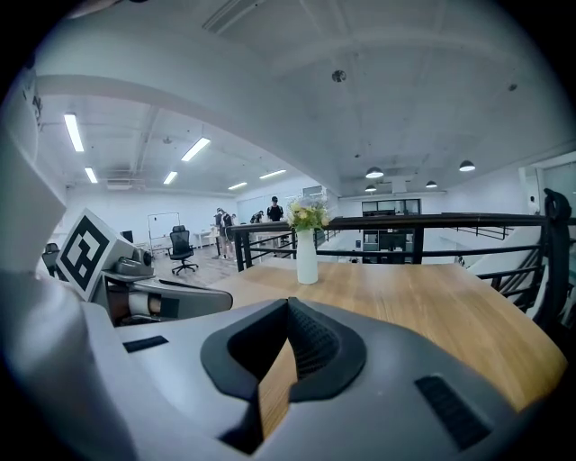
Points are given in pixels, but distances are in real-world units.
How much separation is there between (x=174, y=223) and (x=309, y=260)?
588.4 centimetres

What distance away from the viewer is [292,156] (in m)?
2.345

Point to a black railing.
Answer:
(450, 219)

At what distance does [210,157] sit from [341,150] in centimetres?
420.7

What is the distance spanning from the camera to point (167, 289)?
9.2cm

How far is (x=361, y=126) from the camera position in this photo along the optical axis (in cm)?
273.8

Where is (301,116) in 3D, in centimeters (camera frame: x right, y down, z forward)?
(25.5, -243.1, 238.4)

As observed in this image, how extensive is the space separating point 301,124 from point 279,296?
3150 mm

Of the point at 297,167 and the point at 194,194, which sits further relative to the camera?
the point at 194,194

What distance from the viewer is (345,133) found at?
10.056 feet

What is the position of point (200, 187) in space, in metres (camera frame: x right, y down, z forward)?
(-3.842, -1.867, 5.125)

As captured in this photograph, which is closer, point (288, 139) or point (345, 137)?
point (288, 139)

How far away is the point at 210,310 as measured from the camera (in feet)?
0.367

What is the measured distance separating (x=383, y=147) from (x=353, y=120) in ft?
5.243

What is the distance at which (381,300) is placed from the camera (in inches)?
14.24

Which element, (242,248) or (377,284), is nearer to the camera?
(377,284)

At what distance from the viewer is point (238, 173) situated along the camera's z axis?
16.853 feet

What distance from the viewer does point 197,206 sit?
5.086 meters
